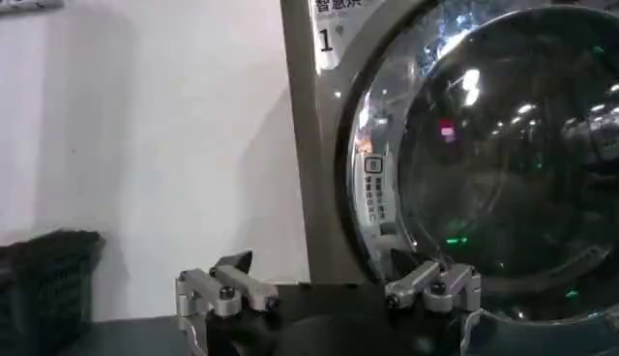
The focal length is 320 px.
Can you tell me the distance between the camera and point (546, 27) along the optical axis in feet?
1.443

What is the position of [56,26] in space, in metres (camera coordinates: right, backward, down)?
(-1.020, -1.274, -0.625)

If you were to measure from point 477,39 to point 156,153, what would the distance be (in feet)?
3.952

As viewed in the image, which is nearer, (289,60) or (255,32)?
(289,60)

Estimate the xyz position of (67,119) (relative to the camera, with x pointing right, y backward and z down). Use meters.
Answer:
(-0.988, -1.286, -0.255)

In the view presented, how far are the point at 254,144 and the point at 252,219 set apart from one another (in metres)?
0.298

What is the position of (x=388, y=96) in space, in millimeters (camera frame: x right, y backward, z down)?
(111, -453, -122)

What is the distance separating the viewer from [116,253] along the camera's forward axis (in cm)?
130.3

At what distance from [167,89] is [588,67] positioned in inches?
50.68

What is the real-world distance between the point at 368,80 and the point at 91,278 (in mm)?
1407

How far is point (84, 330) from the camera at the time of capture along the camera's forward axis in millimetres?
1276

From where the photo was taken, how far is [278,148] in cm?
127.3

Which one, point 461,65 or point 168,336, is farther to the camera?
point 168,336

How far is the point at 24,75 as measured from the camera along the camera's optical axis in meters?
1.284

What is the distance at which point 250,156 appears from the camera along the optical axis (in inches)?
50.28

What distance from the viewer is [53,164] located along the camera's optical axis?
1293 mm

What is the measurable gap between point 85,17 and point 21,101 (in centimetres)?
42.6

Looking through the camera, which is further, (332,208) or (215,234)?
(215,234)

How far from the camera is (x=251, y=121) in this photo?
4.175 feet

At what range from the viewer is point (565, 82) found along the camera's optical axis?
1.574ft

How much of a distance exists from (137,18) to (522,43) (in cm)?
136.3
